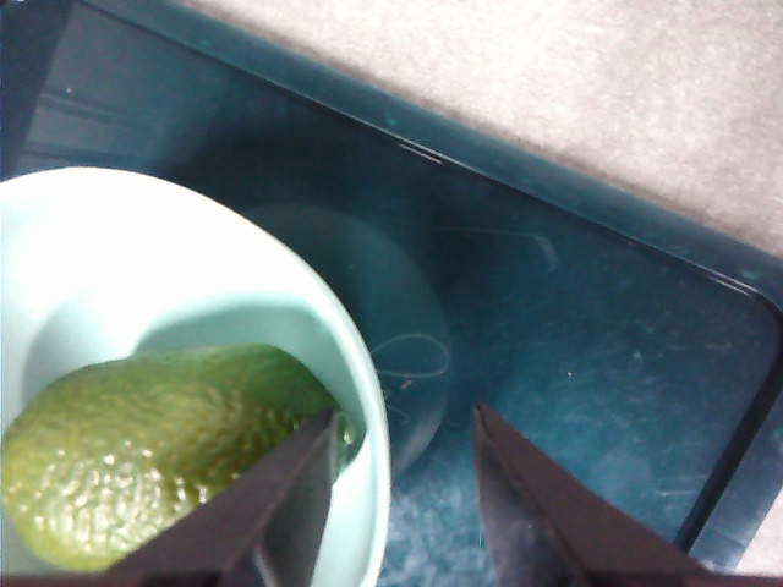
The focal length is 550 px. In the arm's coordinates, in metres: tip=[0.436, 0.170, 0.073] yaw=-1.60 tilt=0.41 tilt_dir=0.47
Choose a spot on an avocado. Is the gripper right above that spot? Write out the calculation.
Avocado: at (148, 454)
Spot straight below the gripper: (405, 424)
Gap right in the image ≈ -0.051 m
Gap up in the image ≈ -0.004 m
Image right, in the arm's axes = (cos(yaw), sin(yaw)) = (cos(-1.60), sin(-1.60)) = (-0.029, -1.000)
Image up, in the arm's axes = (-sin(yaw), cos(yaw)) = (1.000, -0.029)
Move = gap right × image right + gap up × image up = -0.051 × (-0.029, -1.000) + (-0.004) × (1.000, -0.029) = (-0.003, 0.051) m
Target = tip + move = (0.436, 0.170) + (-0.003, 0.051) = (0.433, 0.221) m
Distance to move = √((-0.003)² + 0.051²) = 0.051 m
Lined up (within 0.02 m)? 0.051 ≥ 0.02, so no
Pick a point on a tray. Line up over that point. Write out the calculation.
Tray: at (551, 307)
Spot straight below the gripper: (405, 424)
Gap right in the image ≈ 0.033 m
Gap up in the image ≈ 0.026 m
Image right, in the arm's axes = (cos(yaw), sin(yaw)) = (cos(-1.60), sin(-1.60)) = (-0.029, -1.000)
Image up, in the arm's axes = (-sin(yaw), cos(yaw)) = (1.000, -0.029)
Move = gap right × image right + gap up × image up = 0.033 × (-0.029, -1.000) + 0.026 × (1.000, -0.029) = (0.025, -0.034) m
Target = tip + move = (0.436, 0.170) + (0.025, -0.034) = (0.461, 0.136) m
Distance to move = √(0.025² + (-0.034)²) = 0.042 m
Lined up before moving (within 0.02 m)? 0.042 ≥ 0.02, so no
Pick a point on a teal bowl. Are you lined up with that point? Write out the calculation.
Teal bowl: at (124, 270)
Spot straight below the gripper: (405, 424)
Gap right in the image ≈ -0.081 m
Gap up in the image ≈ 0.035 m
Image right, in the arm's axes = (cos(yaw), sin(yaw)) = (cos(-1.60), sin(-1.60)) = (-0.029, -1.000)
Image up, in the arm's axes = (-sin(yaw), cos(yaw)) = (1.000, -0.029)
Move = gap right × image right + gap up × image up = -0.081 × (-0.029, -1.000) + 0.035 × (1.000, -0.029) = (0.037, 0.080) m
Target = tip + move = (0.436, 0.170) + (0.037, 0.080) = (0.473, 0.250) m
Distance to move = √(0.037² + 0.080²) = 0.088 m
Lined up (within 0.02 m)? 0.088 ≥ 0.02, so no
